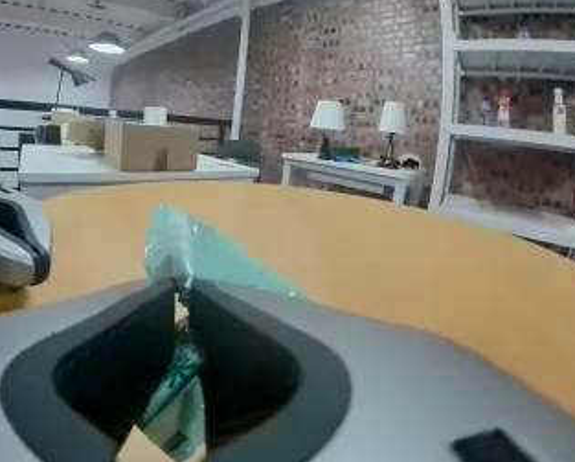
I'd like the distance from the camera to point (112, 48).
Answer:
102.0in
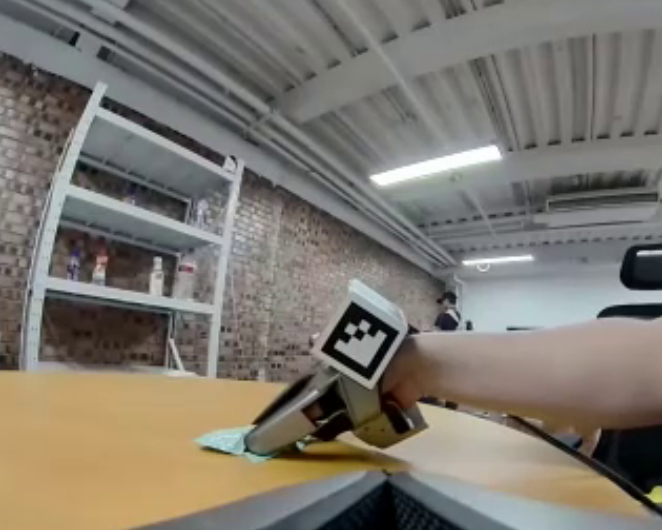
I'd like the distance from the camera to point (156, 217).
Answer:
64.1in
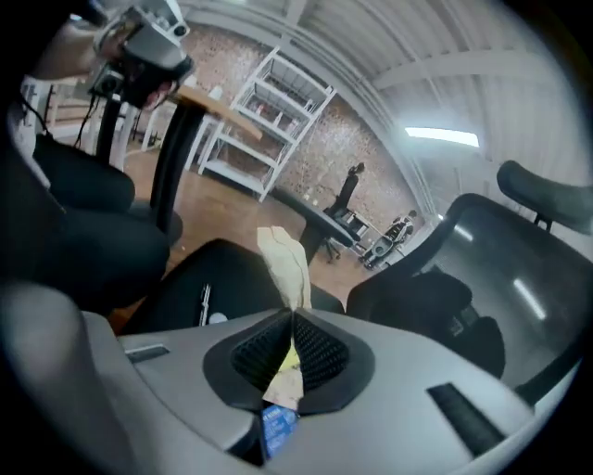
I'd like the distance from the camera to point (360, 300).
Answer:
14.5in
